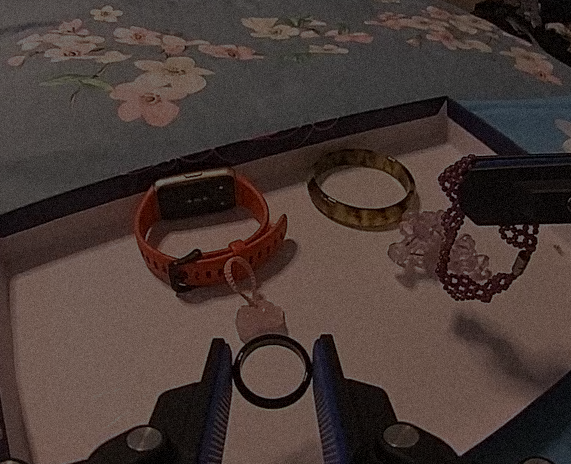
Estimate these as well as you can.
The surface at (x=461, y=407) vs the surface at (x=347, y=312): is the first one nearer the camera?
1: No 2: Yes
2
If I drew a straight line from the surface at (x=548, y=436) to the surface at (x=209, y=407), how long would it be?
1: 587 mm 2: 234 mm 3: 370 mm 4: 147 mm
4
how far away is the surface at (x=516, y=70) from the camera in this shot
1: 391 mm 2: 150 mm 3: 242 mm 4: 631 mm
4
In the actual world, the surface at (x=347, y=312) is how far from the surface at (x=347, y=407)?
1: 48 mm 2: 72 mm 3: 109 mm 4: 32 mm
3
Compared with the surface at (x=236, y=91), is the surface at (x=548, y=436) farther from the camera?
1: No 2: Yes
1
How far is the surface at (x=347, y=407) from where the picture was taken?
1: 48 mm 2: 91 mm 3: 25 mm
2
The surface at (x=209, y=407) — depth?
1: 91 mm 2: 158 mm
1
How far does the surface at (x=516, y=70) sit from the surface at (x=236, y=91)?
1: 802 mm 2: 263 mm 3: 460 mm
3
